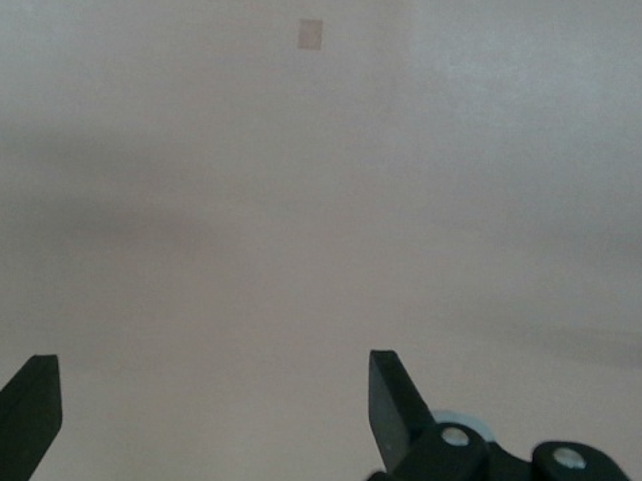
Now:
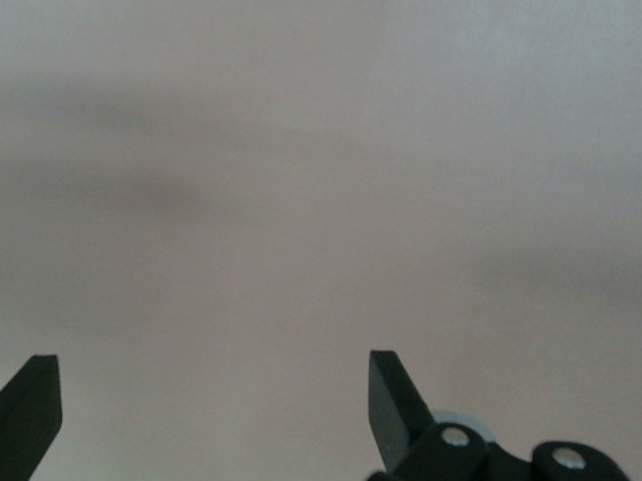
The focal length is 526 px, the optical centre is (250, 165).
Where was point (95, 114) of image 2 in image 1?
[131, 161]
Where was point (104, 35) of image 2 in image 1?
[147, 92]
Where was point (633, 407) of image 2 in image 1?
[611, 449]
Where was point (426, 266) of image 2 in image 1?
[428, 312]
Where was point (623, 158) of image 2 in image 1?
[599, 220]
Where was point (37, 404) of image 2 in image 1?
on the gripper
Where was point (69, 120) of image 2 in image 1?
[107, 167]
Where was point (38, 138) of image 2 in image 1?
[75, 181]
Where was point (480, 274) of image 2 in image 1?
[475, 321]
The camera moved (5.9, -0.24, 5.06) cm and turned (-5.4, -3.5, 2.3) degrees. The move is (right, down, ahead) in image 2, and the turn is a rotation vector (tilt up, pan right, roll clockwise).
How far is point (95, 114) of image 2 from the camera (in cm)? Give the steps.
Same point in image 1: (131, 161)
Lens distortion: small
Corrected for the turn = (131, 161) rotated by (5.4, 3.5, -2.3) degrees = (163, 116)
Parallax in x = 163 - 95 = 68 px
Pixels from centre = 163 - 250 = -87 px
Depth = (focal length * move right - pixels from centre * move ahead) / parallax = (526 * 5.9 - (-87) * 5.06) / 68 = (3103.4 - (-440.22)) / 68 = 3543.62 / 68 = 52.1 cm
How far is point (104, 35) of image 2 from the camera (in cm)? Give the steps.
Same point in image 1: (147, 92)
Lens distortion: small
Corrected for the turn = (147, 92) rotated by (5.4, 3.5, -2.3) degrees = (175, 45)
Parallax in x = 175 - 104 = 71 px
Pixels from centre = 175 - 250 = -75 px
Depth = (focal length * move right - pixels from centre * move ahead) / parallax = (526 * 5.9 - (-75) * 5.06) / 71 = (3103.4 - (-379.5)) / 71 = 3482.9 / 71 = 49.1 cm
